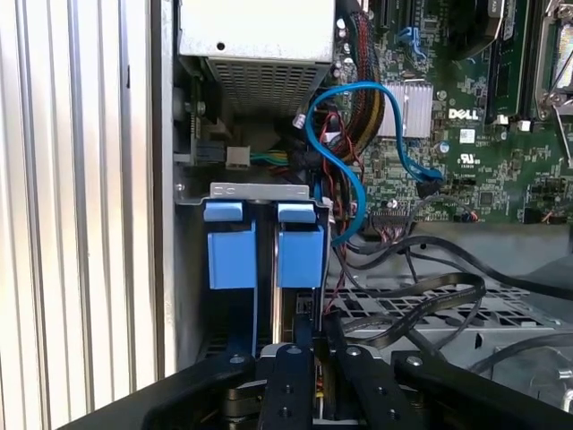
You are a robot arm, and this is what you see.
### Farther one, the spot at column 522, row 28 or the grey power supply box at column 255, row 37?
The spot at column 522, row 28

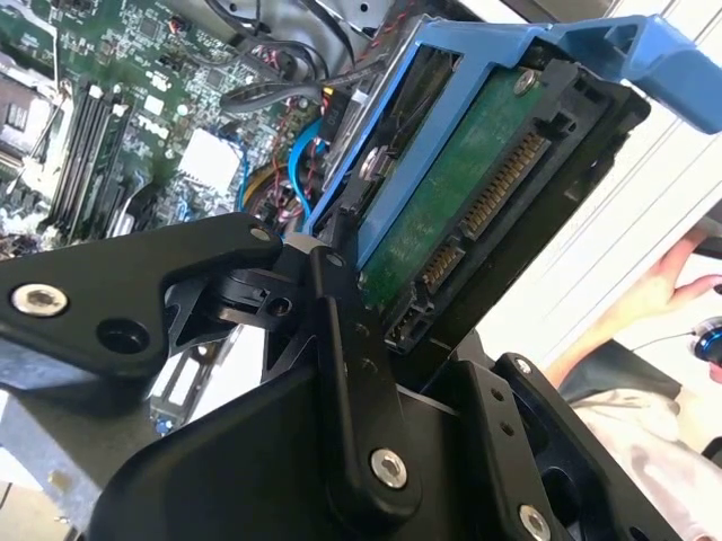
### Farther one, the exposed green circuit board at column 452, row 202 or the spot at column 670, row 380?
The spot at column 670, row 380

